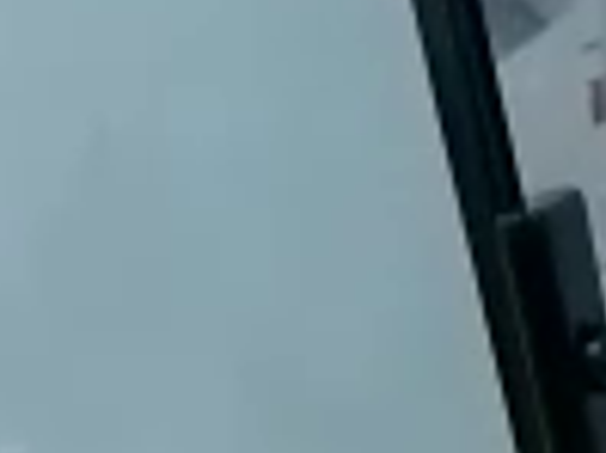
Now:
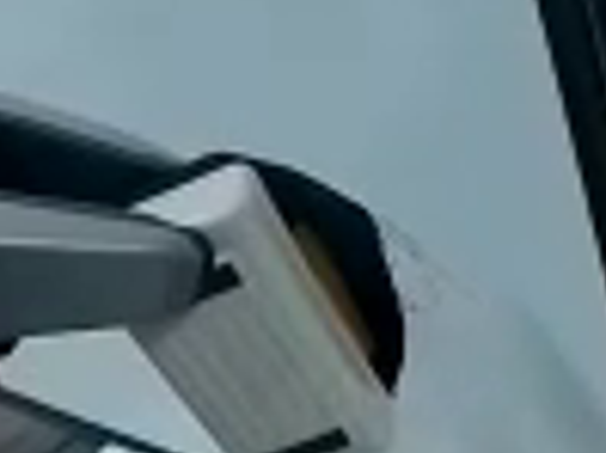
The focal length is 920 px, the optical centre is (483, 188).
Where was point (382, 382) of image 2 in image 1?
out of view
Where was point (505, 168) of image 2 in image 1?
out of view
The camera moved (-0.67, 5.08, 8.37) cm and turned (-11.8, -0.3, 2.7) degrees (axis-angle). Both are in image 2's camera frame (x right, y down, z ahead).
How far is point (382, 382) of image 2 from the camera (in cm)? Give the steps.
In image 1: out of view, so can't triangulate
Estimated depth ≈ 31.0 cm
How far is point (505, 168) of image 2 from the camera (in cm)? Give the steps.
In image 1: out of view, so can't triangulate
Estimated depth ≈ 30.0 cm
